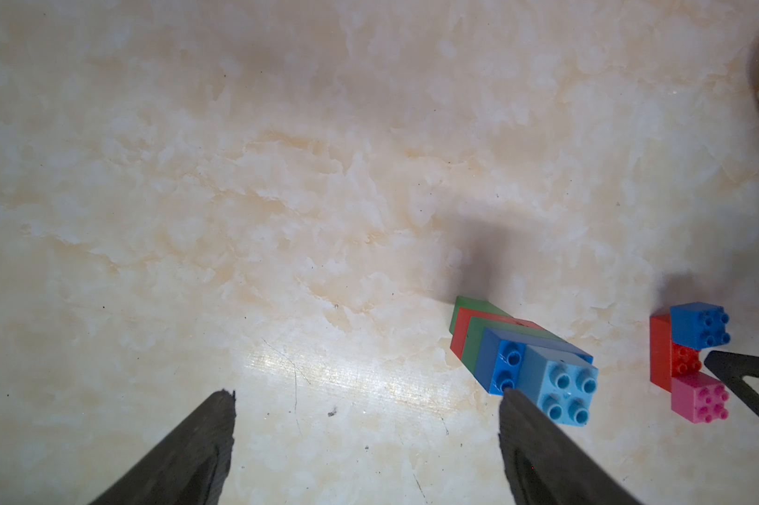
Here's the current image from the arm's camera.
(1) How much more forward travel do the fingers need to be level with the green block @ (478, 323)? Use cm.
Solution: 9.9 cm more.
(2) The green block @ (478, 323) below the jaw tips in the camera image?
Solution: No.
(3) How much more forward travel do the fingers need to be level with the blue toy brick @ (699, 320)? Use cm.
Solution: 14.6 cm more.
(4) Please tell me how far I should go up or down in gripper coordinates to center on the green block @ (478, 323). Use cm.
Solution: The TCP, moving up or down in the end effector's frame to center on the green block @ (478, 323), needs to go 5.4 cm down.
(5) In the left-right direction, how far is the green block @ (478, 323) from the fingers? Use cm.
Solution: 7.8 cm to the right, approximately.
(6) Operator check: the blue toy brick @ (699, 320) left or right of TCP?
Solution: That's right.
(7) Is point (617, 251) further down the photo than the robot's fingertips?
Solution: No.
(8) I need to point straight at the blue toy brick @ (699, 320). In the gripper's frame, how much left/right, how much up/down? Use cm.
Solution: You'd move 29.0 cm to the right and 9.2 cm down.
